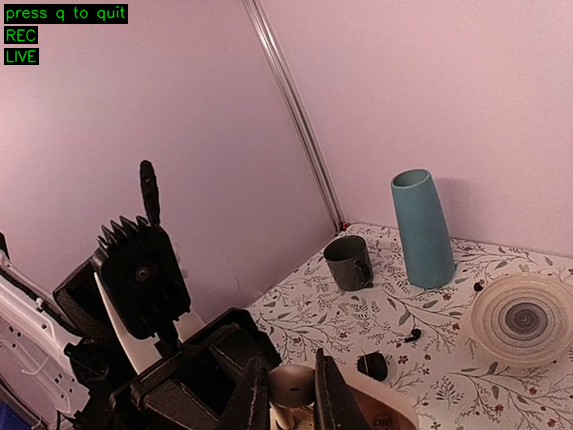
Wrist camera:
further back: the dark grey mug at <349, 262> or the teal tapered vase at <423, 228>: the dark grey mug
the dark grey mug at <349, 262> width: 83 millimetres
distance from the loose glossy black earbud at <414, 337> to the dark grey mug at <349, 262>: 192 millimetres
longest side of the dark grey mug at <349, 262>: 119 millimetres
